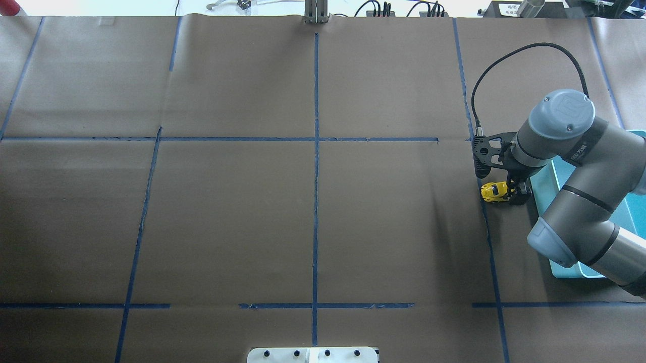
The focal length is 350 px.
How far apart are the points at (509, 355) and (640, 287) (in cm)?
32.3
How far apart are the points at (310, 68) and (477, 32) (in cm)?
50.3
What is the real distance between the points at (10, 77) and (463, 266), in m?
1.252
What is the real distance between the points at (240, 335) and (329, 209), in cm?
32.8
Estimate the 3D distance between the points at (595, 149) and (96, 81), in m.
1.120
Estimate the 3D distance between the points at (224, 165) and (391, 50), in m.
0.561
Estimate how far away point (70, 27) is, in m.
1.023
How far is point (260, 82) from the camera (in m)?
0.959
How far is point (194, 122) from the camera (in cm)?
91.0
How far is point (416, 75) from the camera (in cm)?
97.5
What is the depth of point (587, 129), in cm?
51.6
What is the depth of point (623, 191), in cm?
51.0
